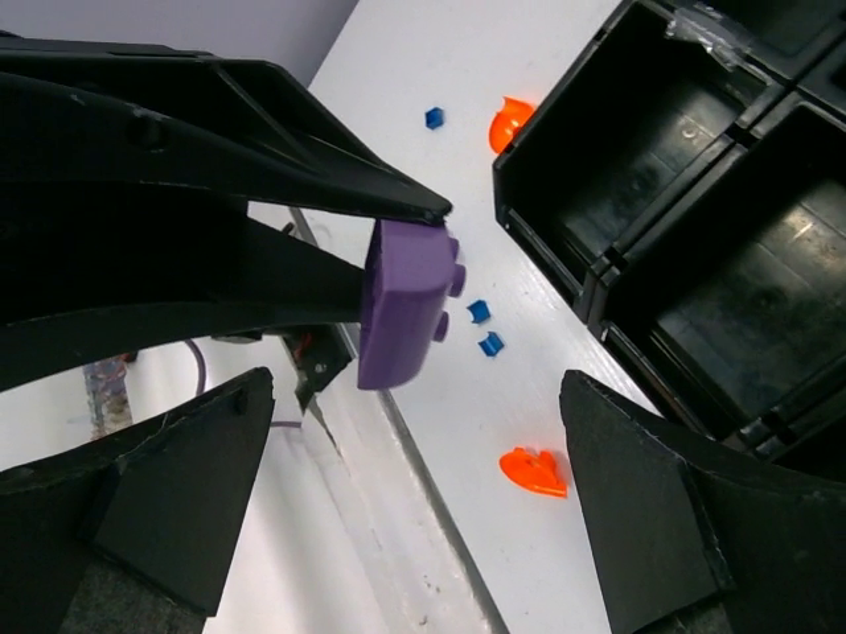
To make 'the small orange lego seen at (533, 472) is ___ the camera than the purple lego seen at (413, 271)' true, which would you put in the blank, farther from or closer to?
Farther from.

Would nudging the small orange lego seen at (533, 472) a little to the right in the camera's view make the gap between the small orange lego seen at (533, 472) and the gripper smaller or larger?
Larger.

